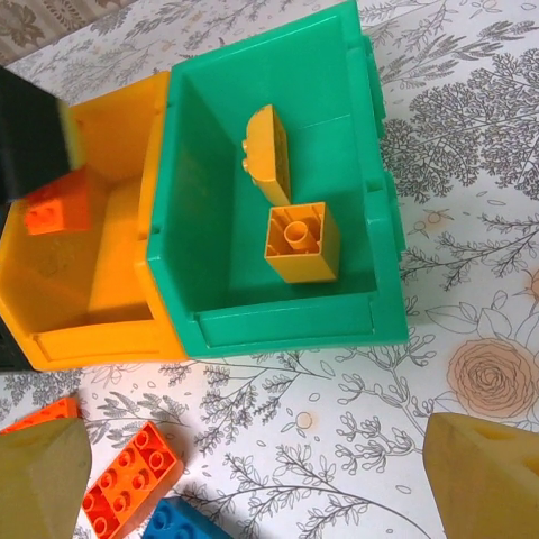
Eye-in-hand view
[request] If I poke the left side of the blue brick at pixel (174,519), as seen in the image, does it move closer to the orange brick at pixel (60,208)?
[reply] no
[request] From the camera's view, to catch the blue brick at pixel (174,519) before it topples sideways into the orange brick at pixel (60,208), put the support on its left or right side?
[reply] left
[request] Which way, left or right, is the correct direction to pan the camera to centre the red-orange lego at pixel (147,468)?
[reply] left
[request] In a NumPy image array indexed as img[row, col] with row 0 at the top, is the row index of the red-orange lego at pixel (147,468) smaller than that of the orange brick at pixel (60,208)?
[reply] no
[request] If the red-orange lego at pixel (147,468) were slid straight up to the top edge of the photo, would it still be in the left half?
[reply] yes
